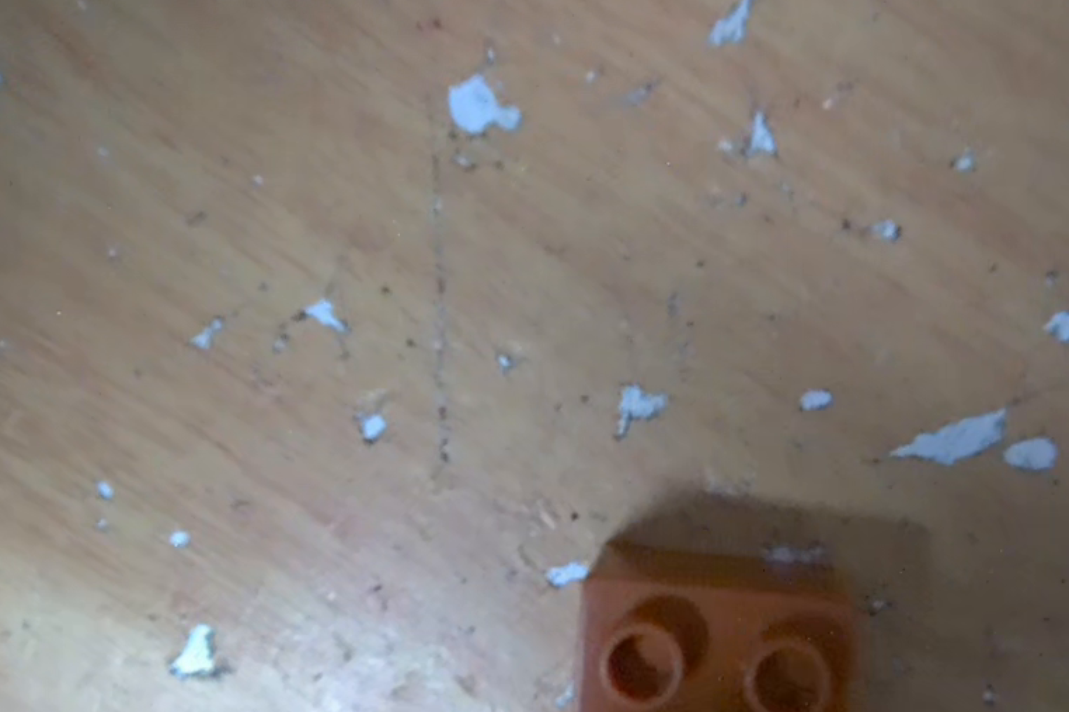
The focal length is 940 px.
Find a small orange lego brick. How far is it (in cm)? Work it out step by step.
Location: (721, 644)
Endpoints: (577, 690), (846, 709)
Size in pixels = sqrt((846 - 577)^2 + (709 - 690)^2) = 270 px
Real size: about 2.9 cm
Distance = focal length * real size / size in pixels = 940 * 2.9 / 270 = 10.1 cm
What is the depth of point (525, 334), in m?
0.125
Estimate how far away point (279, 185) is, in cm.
12.4
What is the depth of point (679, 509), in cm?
12.6
